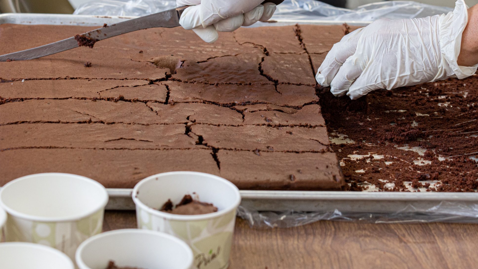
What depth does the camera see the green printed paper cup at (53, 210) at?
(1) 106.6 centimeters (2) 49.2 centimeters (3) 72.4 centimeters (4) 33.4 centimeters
(3)
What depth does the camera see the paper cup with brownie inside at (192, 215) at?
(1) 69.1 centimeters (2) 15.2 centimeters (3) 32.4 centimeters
(1)
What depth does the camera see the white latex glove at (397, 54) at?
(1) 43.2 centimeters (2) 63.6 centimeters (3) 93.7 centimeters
(3)
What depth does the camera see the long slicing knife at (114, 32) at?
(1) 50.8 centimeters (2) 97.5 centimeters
(2)
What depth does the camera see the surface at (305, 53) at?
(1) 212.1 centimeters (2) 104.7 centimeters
(2)
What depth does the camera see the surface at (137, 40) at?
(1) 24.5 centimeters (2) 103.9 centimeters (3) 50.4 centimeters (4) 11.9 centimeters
(2)
